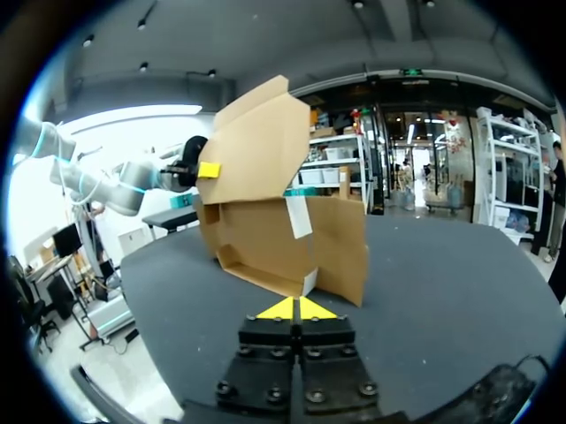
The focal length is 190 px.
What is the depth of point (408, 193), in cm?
325.4
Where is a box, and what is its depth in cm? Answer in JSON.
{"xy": [289, 245], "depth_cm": 26.8}
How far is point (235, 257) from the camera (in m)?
0.37
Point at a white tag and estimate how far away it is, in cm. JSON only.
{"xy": [297, 209], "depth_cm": 21.4}
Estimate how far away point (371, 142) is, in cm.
262.0
